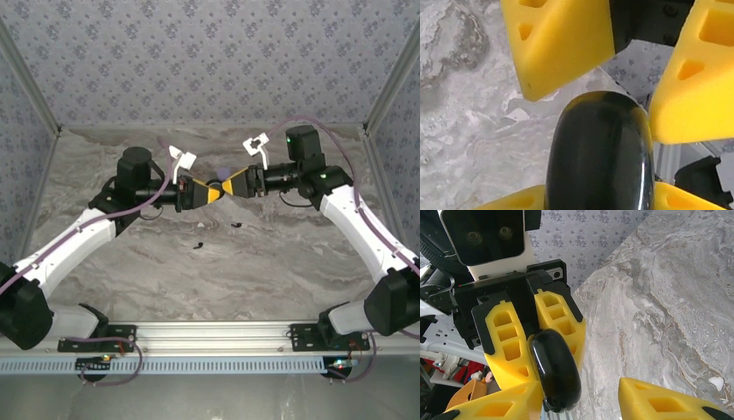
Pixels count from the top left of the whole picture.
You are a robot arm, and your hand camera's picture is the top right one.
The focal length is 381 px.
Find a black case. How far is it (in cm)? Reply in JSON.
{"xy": [598, 200], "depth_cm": 6.2}
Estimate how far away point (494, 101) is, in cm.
49.0
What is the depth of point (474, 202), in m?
0.389
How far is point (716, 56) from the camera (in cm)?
9.2
